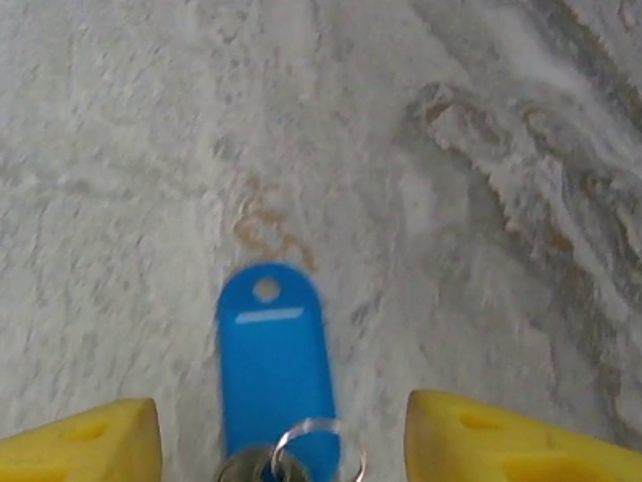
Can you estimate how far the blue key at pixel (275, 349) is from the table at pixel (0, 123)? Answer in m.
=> 0.088 meters
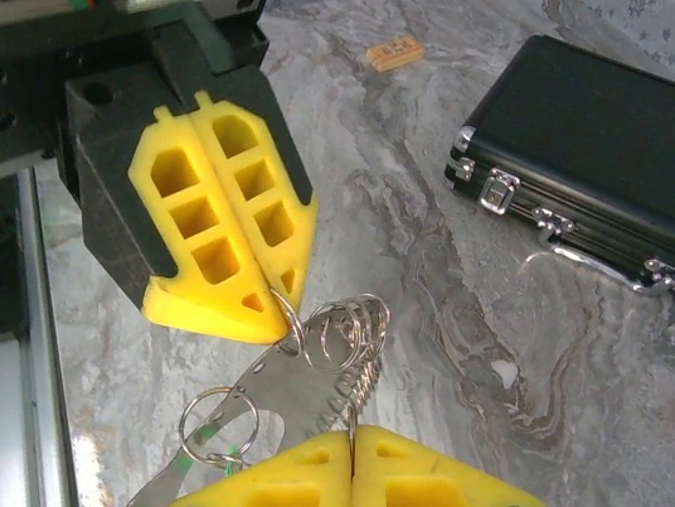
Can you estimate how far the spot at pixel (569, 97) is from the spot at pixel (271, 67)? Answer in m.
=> 0.314 meters
